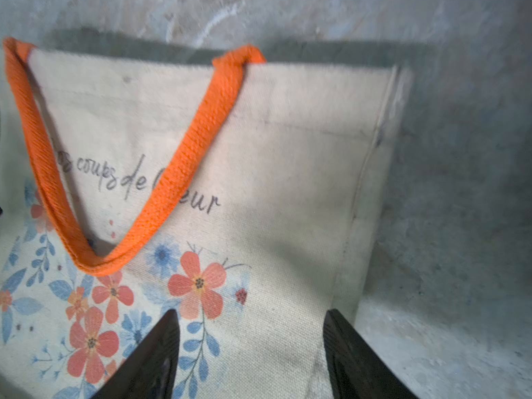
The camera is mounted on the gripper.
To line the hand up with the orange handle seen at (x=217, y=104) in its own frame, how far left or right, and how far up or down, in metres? left by 0.017, up by 0.072
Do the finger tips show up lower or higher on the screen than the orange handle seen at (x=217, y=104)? lower
